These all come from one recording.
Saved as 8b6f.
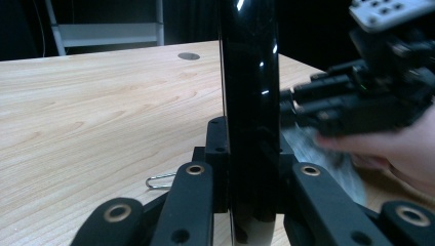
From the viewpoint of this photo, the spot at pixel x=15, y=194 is 17.9 centimeters away.
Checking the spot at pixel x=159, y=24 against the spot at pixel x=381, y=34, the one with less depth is the spot at pixel x=381, y=34.
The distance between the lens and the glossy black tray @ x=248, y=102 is 6.5 centimeters.
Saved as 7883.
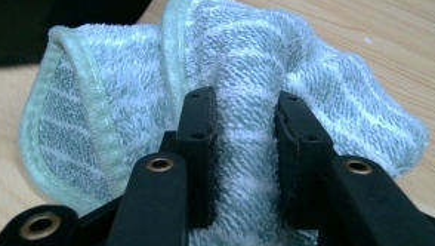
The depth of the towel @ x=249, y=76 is 10.2 centimeters.
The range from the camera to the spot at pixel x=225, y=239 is 8.1 centimeters.
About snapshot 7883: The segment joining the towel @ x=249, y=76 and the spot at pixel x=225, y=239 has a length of 4.9 centimeters.
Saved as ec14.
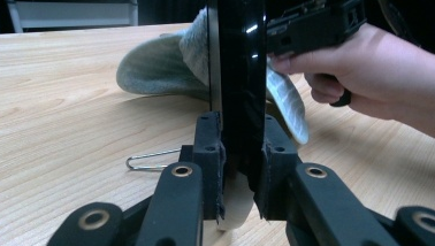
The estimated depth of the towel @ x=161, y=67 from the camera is 28.5 centimeters.
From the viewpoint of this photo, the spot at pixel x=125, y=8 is 173.9 centimeters away.
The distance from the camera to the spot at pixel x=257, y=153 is 8.6 centimeters.
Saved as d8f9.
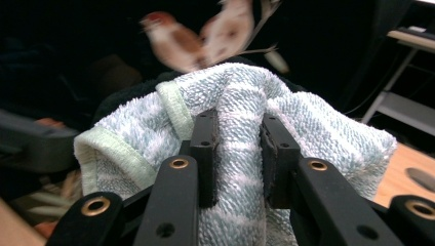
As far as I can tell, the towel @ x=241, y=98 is 9.5 centimeters from the camera.
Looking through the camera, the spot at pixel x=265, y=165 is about 8.4 centimeters away.
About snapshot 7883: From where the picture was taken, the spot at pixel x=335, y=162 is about 7.5 centimeters away.
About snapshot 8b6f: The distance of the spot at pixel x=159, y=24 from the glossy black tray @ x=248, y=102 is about 195.2 centimeters.
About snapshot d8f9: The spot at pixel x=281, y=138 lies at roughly 7.9 centimeters from the camera.
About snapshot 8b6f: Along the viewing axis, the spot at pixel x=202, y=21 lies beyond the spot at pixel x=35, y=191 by 191.6 centimeters.
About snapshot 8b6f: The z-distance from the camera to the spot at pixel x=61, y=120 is 26.1 centimeters.
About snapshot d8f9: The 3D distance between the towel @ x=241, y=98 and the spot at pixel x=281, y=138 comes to 2.6 centimeters.
